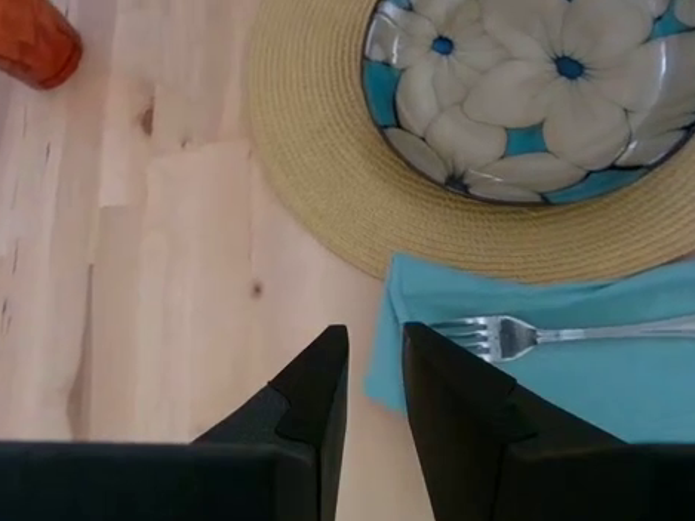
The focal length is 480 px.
How far is the spot at <559, 132> from me, looking through this camera (m)?
0.303

the camera and the spot at <473, 70> less than 0.58 metres apart?
Yep.

Order the spot at <663, 363> and the spot at <126, 401> by distance to the camera: which is closest?
spot at <663, 363>

